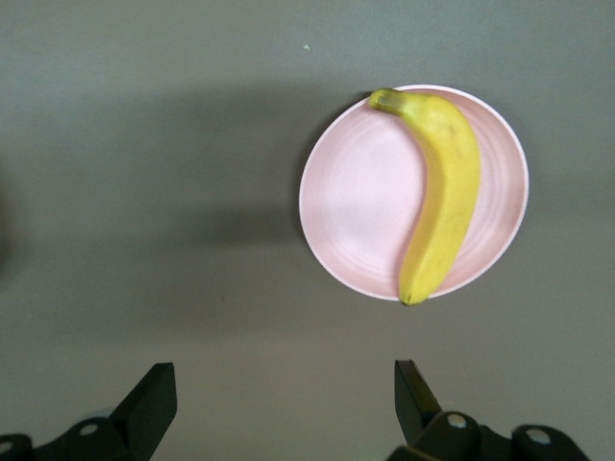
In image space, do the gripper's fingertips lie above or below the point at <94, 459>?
Above.
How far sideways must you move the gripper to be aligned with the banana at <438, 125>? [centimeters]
Right: 11.0 cm.
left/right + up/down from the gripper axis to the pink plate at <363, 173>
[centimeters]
Right: 6.1 cm, then up: 9.2 cm.
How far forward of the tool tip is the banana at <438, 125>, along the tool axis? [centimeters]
13.3 cm.
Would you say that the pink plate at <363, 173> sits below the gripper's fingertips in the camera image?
No.
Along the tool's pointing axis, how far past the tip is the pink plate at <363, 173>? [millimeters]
182 mm.
